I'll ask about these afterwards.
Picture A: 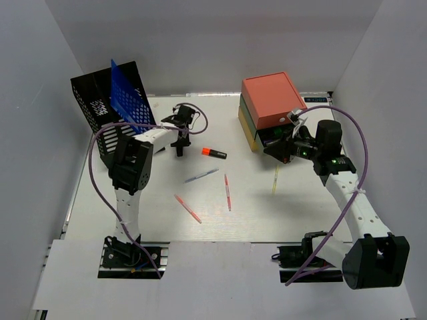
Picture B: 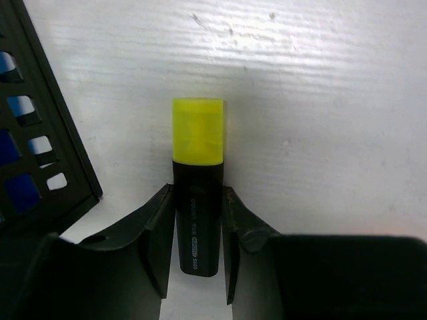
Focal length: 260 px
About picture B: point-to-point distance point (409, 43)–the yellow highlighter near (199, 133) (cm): 10.6
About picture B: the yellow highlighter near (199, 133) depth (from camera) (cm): 12.7
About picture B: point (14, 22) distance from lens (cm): 12.8
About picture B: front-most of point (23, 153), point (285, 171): point (23, 153)
